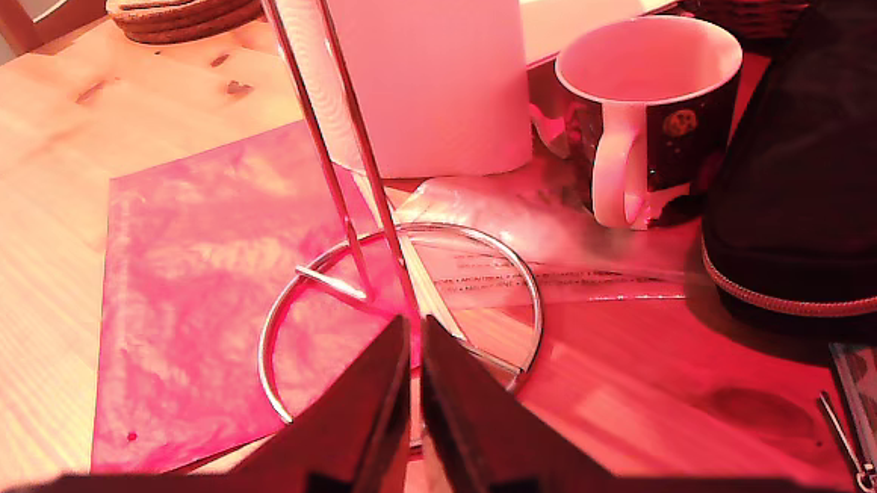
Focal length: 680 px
The real-world length of the mug comes to approximately 10.6 cm.
The range from the camera to the mug is 35.6 cm.
Seen from the camera, the metallic stand @ <360, 295> lies at a depth of 35.0 cm.
